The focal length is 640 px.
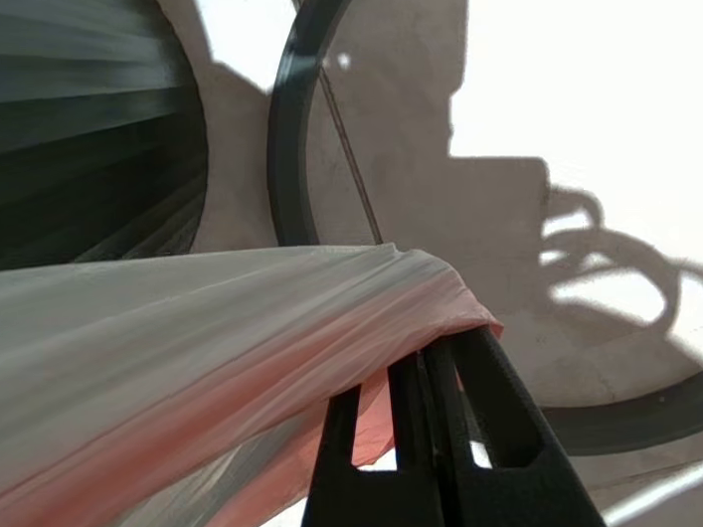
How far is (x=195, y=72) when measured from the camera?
0.229 meters

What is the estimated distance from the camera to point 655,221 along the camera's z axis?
23.6 cm

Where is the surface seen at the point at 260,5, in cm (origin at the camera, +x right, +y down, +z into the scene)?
(-3.1, -8.6, 21.9)

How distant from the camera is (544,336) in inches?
9.94

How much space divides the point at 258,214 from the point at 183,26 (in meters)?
0.069

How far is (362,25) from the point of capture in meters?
0.219

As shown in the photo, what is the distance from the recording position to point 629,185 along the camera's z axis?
23.3cm

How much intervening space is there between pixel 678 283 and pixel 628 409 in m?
0.056

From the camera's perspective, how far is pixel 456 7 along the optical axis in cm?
21.7

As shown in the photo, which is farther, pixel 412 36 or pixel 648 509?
pixel 648 509

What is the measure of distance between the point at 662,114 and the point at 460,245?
0.083 m

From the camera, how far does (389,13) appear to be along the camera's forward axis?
0.218m

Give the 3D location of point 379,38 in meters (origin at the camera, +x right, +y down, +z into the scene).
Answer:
(0.009, -0.076, 0.220)

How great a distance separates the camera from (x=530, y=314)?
0.820 feet

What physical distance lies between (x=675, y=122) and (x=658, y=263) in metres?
0.052

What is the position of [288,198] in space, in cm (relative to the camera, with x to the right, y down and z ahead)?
(-2.3, -2.4, 23.8)

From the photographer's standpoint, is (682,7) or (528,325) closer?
(682,7)

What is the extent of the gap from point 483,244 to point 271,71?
9.8 cm

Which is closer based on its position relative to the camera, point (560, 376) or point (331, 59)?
point (331, 59)

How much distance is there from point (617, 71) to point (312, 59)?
0.343ft

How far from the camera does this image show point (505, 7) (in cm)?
21.6
